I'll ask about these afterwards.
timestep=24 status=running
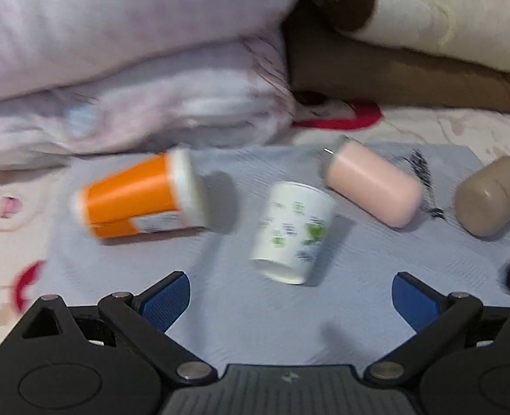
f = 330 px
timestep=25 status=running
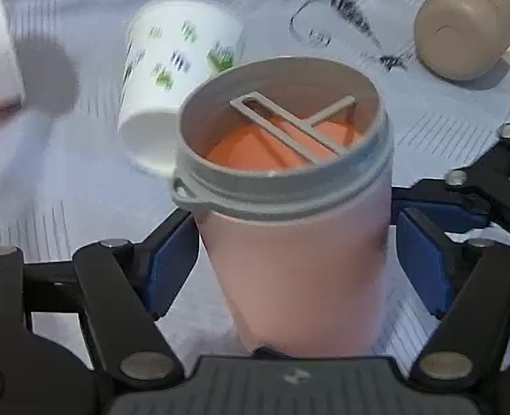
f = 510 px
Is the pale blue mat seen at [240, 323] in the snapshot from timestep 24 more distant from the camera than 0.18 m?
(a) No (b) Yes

b

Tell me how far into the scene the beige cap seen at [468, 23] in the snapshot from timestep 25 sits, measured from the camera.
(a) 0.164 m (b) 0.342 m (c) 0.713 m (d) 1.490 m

b

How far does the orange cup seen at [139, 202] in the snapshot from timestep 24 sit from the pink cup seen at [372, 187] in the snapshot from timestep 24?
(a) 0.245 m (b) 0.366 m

a

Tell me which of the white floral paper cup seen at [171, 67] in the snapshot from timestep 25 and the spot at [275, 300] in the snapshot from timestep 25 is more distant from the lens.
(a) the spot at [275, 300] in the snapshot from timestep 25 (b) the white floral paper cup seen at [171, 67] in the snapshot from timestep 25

b

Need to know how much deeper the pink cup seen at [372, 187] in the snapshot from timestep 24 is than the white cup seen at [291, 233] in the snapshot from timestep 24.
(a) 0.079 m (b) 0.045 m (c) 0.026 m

b

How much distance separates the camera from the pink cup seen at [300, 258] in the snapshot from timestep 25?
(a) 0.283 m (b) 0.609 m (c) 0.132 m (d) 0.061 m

c

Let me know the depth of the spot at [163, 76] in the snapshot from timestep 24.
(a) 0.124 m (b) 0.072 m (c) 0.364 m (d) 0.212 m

c

